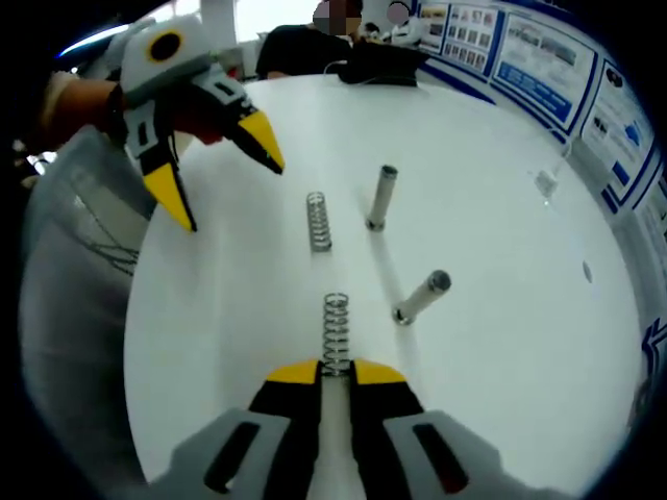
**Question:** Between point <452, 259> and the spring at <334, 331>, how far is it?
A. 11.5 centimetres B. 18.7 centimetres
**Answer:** A

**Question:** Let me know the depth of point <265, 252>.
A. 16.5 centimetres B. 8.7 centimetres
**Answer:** A

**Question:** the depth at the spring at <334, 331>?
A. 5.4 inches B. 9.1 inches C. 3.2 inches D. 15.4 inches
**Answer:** A

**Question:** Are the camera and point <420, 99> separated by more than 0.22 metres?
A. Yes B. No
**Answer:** A

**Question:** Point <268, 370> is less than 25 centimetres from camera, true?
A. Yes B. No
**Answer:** A

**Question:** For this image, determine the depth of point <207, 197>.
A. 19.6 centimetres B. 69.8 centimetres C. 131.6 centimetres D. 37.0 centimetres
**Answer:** A

